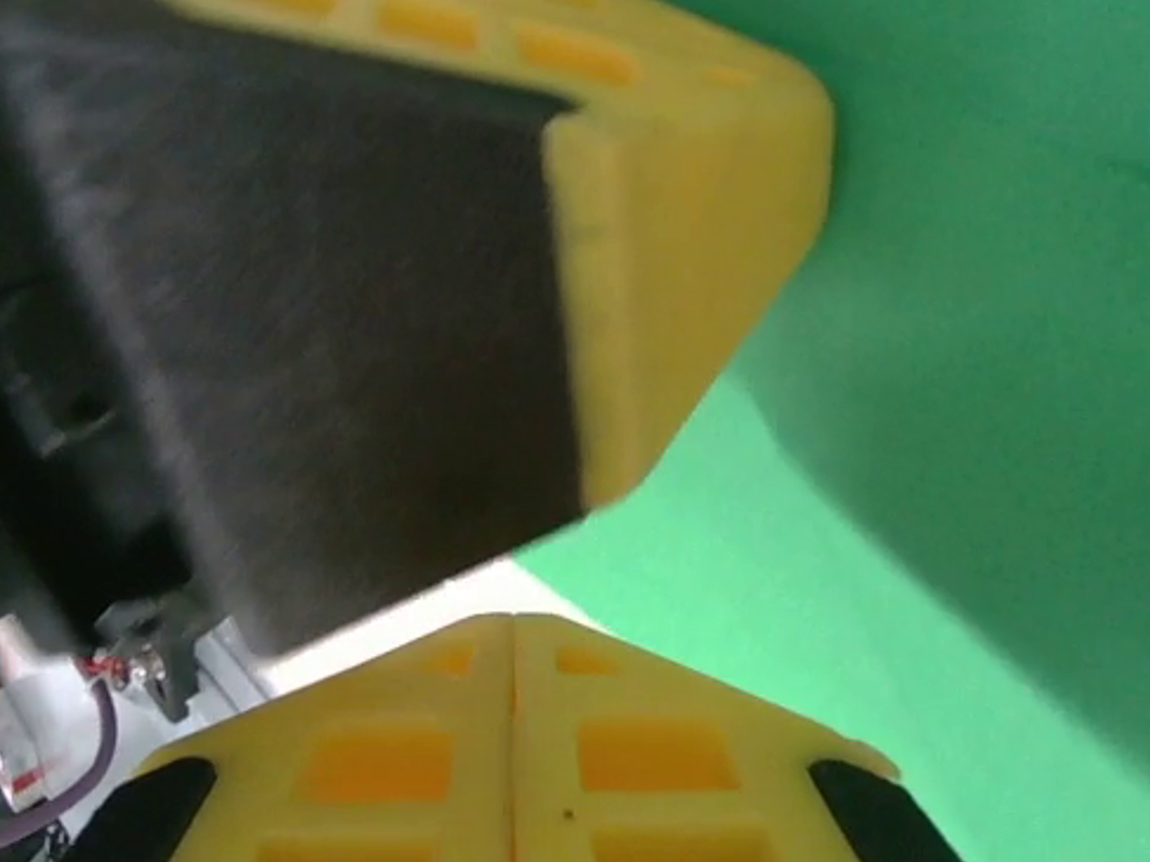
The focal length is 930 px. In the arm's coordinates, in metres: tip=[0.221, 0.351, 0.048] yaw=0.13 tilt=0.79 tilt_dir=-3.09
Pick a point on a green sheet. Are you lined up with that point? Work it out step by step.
Green sheet: pixel (955, 520)
Spot straight below the gripper: (731, 502)
Offset right in the picture ≈ 0.026 m
Offset up in the picture ≈ 0.010 m
Picture right, in the arm's axes = (cos(yaw), sin(yaw)) = (cos(0.13), sin(0.13)) = (0.992, 0.130)
Picture up, in the arm's axes = (-sin(yaw), cos(yaw)) = (-0.130, 0.992)
Move = offset right * picture right + offset up * picture up = 0.026 * (0.992, 0.130) + 0.010 * (-0.130, 0.992) = (0.024, 0.013) m
Target = tip + move = (0.221, 0.351) + (0.024, 0.013) = (0.245, 0.364) m
Length of the move = sqrt(0.024^2 + 0.013^2) = 0.027 m
Lined up (within 0.02 m)? 0.027 >= 0.02, so no
